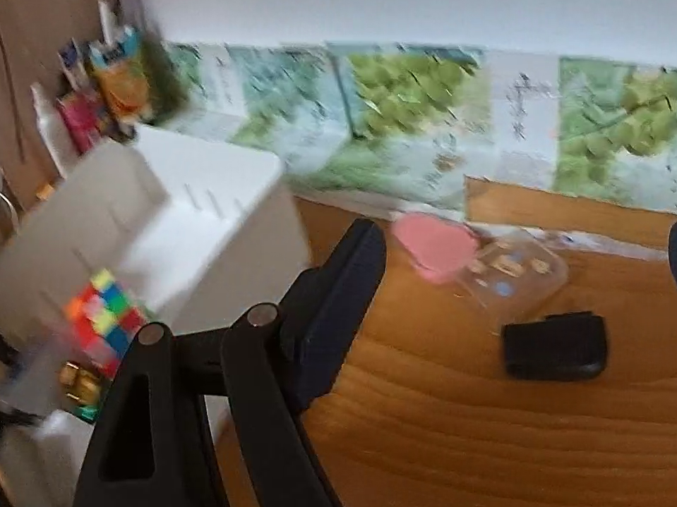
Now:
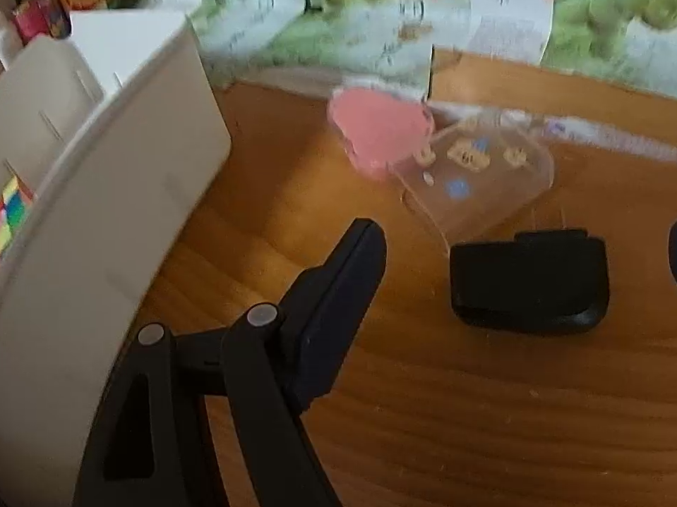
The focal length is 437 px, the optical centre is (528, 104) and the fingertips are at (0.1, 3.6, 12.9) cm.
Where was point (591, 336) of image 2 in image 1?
[599, 380]
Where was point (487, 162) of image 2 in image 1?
[521, 270]
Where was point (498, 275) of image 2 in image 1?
[533, 342]
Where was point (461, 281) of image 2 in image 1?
[508, 347]
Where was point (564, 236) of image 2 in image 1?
[577, 316]
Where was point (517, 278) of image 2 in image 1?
[548, 344]
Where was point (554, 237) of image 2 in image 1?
[570, 316]
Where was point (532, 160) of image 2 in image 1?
[552, 266]
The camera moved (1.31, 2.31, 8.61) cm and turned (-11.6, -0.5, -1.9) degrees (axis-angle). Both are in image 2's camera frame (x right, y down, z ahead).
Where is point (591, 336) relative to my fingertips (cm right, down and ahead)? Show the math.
Same point in image 1: (599, 380)
Lens distortion: too large to triangulate
Depth by eye ≈ 15.3 cm
Right of the camera ≈ 2.5 cm
Down from the camera ≈ 9.1 cm
From the fingertips = (right, down, depth) − fingertips = (2.5, 9.1, 15.3) − (0.1, 3.6, 12.9) = (2.4, 5.5, 2.4) cm
Would closing now pinch that exact spot? no
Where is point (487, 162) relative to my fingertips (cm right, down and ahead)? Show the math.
Same point in image 1: (521, 270)
Lens distortion: small
Corrected for the turn = (521, 270) rotated by (11.6, 0.5, 1.9) degrees = (521, 175)
Shift in x = 521 − 487 = 34 px
Pixels from centre = 521 − 528 = -7 px
Depth = (focal length × move right − pixels from centre × move ahead) ÷ shift = (437 × 1.31 − (-7) × 8.61) ÷ 34 = (572.47 − (-60.27)) ÷ 34 = 632.74 ÷ 34 = 18.6 cm
Right of the camera = (x − centre x) × depth ÷ focal length = (487 − 528) × 18.6 ÷ 437 = -1.7 cm
Down from the camera = (y − centre y) × depth ÷ focal length = (162 − 104) × 18.6 ÷ 437 = 2.5 cm
From the fingertips = (right, down, depth) − fingertips = (-1.7, 2.5, 18.6) − (0.1, 3.6, 12.9) = (-1.8, -1.1, 5.7) cm
Would closing now pinch that exact spot? no
